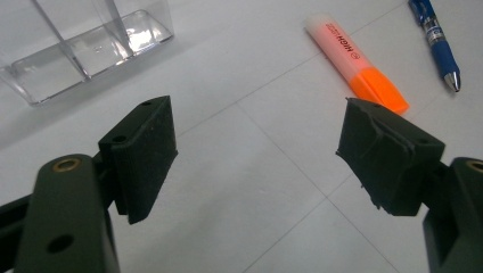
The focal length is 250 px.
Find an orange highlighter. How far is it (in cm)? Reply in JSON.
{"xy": [355, 61], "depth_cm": 19.5}
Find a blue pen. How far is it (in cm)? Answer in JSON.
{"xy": [436, 41], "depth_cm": 21.9}
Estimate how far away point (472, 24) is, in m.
0.248
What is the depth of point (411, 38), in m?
0.235
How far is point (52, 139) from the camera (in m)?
0.166
